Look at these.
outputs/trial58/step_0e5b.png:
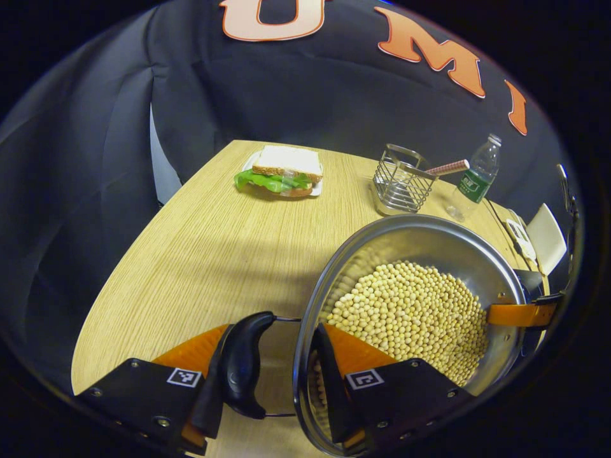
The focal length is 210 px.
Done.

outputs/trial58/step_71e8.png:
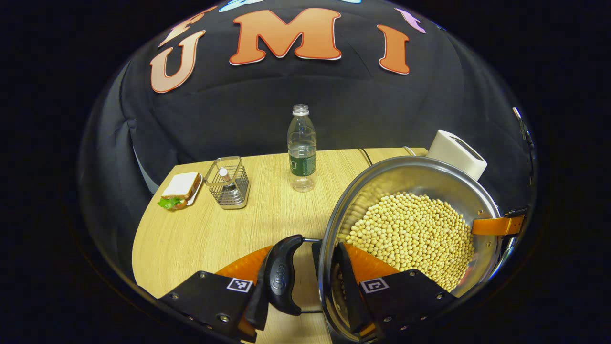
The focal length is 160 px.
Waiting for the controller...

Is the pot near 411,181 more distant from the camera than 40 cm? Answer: no
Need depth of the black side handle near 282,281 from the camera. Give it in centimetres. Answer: 7.6 cm
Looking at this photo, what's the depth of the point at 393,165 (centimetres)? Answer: 17.2 cm
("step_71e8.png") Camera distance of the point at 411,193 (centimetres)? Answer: 20.3 cm
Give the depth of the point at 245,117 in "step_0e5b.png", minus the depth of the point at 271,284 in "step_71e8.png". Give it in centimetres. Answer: 44.4 cm
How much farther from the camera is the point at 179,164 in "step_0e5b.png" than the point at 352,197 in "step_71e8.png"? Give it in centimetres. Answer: 43.7 cm
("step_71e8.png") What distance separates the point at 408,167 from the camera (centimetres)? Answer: 17.6 cm
